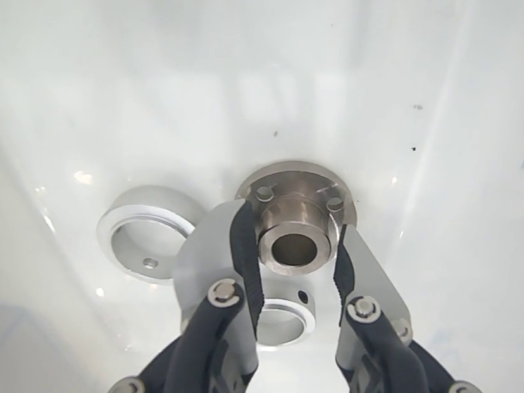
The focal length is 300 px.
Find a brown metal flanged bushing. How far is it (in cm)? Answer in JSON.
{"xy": [301, 203], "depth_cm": 12.3}
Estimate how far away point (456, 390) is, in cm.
7.1
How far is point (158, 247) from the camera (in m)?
0.148
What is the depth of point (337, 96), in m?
0.108
